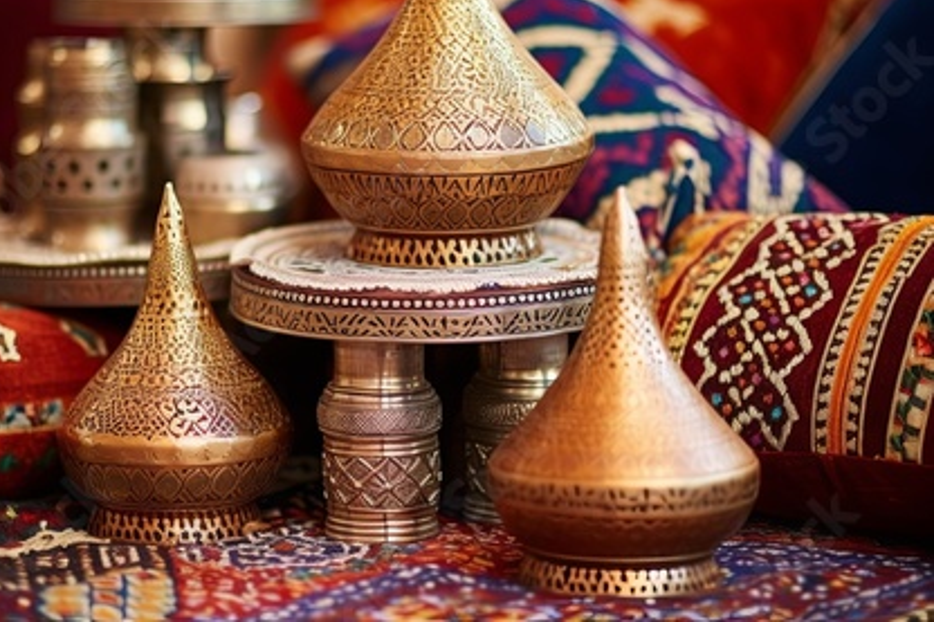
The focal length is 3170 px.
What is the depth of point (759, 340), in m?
2.057
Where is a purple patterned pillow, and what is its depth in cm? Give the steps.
Pixel: (618, 106)
Edges: (299, 48), (843, 209)
Size in the image = sqrt((843 - 299)^2 + (209 - 48)^2) = 567 px
Physical size ≈ 41.8 cm
Distance from the camera = focal length * physical size / size in the image = 3170 * 41.8 / 567 = 233.7 cm
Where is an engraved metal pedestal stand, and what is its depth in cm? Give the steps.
Pixel: (391, 355)
Edges: (319, 409), (593, 234)
Size in the image = sqrt((593 - 319)^2 + (409 - 234)^2) = 325 px
Physical size ≈ 20.9 cm
Distance from the camera = focal length * physical size / size in the image = 3170 * 20.9 / 325 = 203.9 cm
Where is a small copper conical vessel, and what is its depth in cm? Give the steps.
Pixel: (623, 452)
Edges: (618, 191), (623, 591)
Size in the image = sqrt((623 - 618)^2 + (591 - 191)^2) = 400 px
Physical size ≈ 24.2 cm
Distance from the camera = focal length * physical size / size in the image = 3170 * 24.2 / 400 = 191.8 cm
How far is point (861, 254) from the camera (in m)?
2.065
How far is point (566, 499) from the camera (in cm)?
190.2
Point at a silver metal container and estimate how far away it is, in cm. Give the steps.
Pixel: (90, 147)
Edges: (88, 39), (93, 250)
Size in the image = sqrt((93 - 88)^2 + (250 - 39)^2) = 211 px
Physical size ≈ 15.0 cm
Distance from the camera = focal length * physical size / size in the image = 3170 * 15.0 / 211 = 225.4 cm
